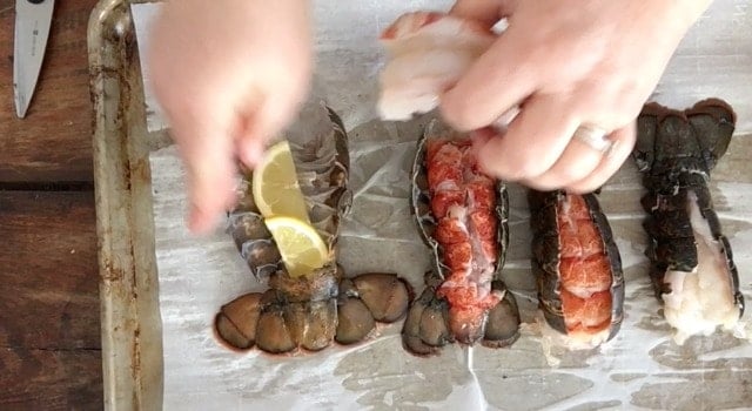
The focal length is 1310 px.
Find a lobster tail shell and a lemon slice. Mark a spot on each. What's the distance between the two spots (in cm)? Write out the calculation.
Lobster tail shell: at (686, 211), depth ≈ 78.3 cm
Lemon slice: at (279, 184), depth ≈ 77.3 cm
Gap in the image plane ≈ 24.3 cm
Depth gap = 78.3 - 77.3 = 1.0 cm
Distance = sqrt(gap in the image plane^2 + depth gap^2) = sqrt(24.3^2 + 1.0^2) = 24.3 cm
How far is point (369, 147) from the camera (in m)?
0.81
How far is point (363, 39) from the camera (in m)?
0.80
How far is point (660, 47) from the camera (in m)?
0.58
